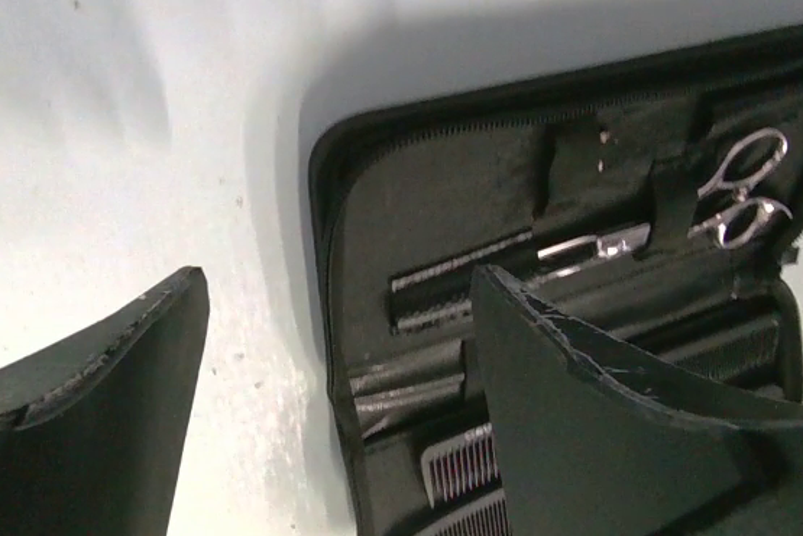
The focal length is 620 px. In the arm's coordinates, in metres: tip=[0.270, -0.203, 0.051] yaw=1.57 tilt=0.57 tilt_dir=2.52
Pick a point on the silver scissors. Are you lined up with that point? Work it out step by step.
Silver scissors: at (744, 218)
Where the gripper would land: (288, 211)
Gap right in the picture ≈ 0.186 m
Gap up in the picture ≈ -0.028 m
Picture right, in the arm's axes = (cos(yaw), sin(yaw)) = (cos(1.57), sin(1.57)) = (0.001, 1.000)
Picture up, in the arm's axes = (-sin(yaw), cos(yaw)) = (-1.000, 0.001)
Move = gap right × picture right + gap up × picture up = 0.186 × (0.001, 1.000) + (-0.028) × (-1.000, 0.001) = (0.028, 0.186) m
New position = tip + move = (0.270, -0.203) + (0.028, 0.186) = (0.298, -0.017) m
Length of the move = √(0.028² + 0.186²) = 0.188 m
Lined up (within 0.02 m)? 0.188 ≥ 0.02, so no
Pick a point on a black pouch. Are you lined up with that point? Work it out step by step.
Black pouch: at (479, 177)
Where the gripper would land: (288, 211)
Gap right in the picture ≈ 0.060 m
Gap up in the picture ≈ 0.006 m
Picture right, in the arm's axes = (cos(yaw), sin(yaw)) = (cos(1.57), sin(1.57)) = (0.001, 1.000)
Picture up, in the arm's axes = (-sin(yaw), cos(yaw)) = (-1.000, 0.001)
Move = gap right × picture right + gap up × picture up = 0.060 × (0.001, 1.000) + 0.006 × (-1.000, 0.001) = (-0.006, 0.060) m
New position = tip + move = (0.270, -0.203) + (-0.006, 0.060) = (0.264, -0.143) m
Length of the move = √((-0.006)² + 0.060²) = 0.060 m
Lined up (within 0.02 m)? 0.060 ≥ 0.02, so no
